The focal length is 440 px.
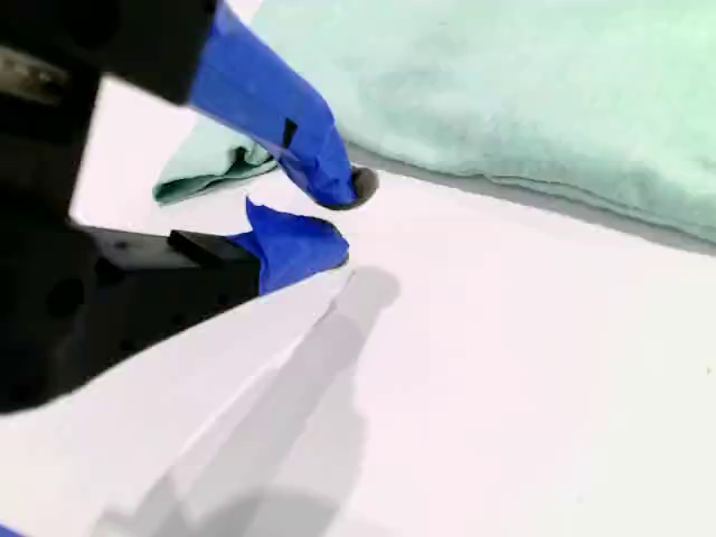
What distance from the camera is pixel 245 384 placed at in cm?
15.0
